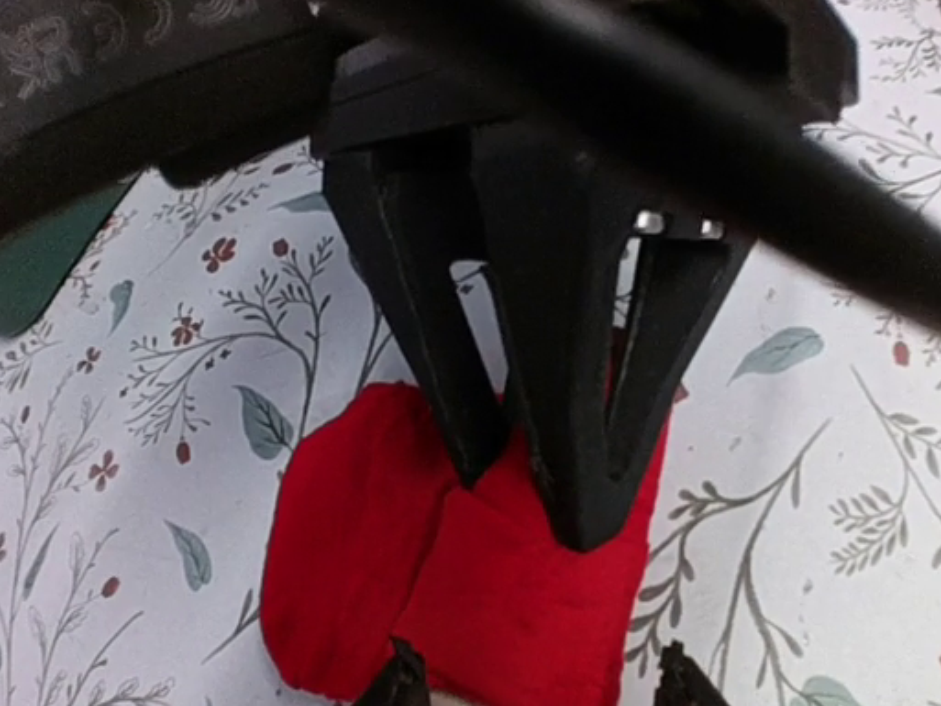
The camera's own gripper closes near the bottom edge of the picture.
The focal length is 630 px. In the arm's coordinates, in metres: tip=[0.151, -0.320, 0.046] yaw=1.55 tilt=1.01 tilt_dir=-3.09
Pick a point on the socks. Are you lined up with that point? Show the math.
Socks: pixel (505, 624)
Going straight down, the gripper lands at: (544, 685)
Offset right in the picture ~ -0.006 m
Offset up in the picture ~ 0.012 m
Picture right, in the arm's axes = (cos(yaw), sin(yaw)) = (cos(1.55), sin(1.55)) = (0.021, 1.000)
Picture up, in the arm's axes = (-sin(yaw), cos(yaw)) = (-1.000, 0.021)
Move = offset right * picture right + offset up * picture up = -0.006 * (0.021, 1.000) + 0.012 * (-1.000, 0.021) = (-0.012, -0.006) m
Goal = tip + move = (0.151, -0.320) + (-0.012, -0.006) = (0.139, -0.326) m
Length of the move = sqrt((-0.012)**2 + (-0.006)**2) = 0.013 m
Lined up (within 0.02 m)? 0.013 < 0.02, so yes
